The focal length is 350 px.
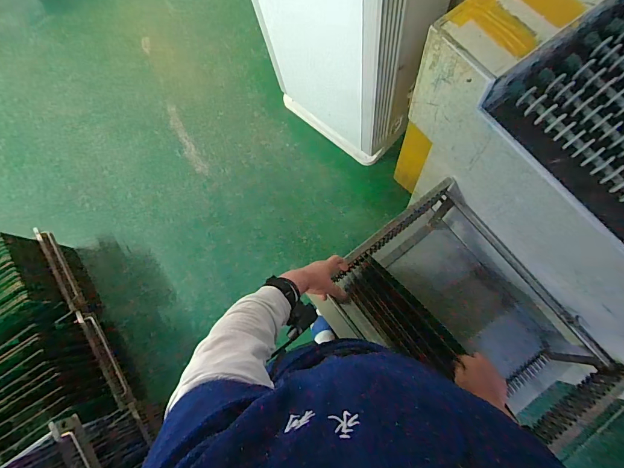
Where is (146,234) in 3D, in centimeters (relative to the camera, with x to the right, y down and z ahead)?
(-79.8, 0.1, 174.7)

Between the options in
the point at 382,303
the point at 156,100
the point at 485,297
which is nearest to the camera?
the point at 382,303

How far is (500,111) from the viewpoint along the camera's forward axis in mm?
659

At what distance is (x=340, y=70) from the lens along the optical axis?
4.569ft

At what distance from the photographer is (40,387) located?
50.67 inches

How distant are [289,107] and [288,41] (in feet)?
1.546

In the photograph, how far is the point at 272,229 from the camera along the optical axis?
1.687 m

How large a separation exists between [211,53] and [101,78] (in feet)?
2.133

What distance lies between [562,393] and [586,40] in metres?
0.701

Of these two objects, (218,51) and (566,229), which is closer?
(566,229)

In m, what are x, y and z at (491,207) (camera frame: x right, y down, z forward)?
(0.398, -0.058, 0.768)

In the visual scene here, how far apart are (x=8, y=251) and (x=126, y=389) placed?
69.1 cm

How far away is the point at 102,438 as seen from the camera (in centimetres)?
109.9

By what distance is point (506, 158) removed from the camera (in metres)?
0.621

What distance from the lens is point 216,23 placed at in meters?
2.181

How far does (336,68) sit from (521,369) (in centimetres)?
121.8

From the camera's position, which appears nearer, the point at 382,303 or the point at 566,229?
the point at 566,229

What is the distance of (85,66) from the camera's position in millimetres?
2148

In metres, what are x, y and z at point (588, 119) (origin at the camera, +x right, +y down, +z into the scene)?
(0.477, -0.197, 0.591)

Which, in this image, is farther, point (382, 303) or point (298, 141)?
point (298, 141)

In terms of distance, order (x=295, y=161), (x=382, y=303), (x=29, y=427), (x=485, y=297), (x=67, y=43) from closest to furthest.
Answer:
(x=382, y=303), (x=485, y=297), (x=29, y=427), (x=295, y=161), (x=67, y=43)

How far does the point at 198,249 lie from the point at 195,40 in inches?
52.57

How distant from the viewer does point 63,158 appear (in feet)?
6.450
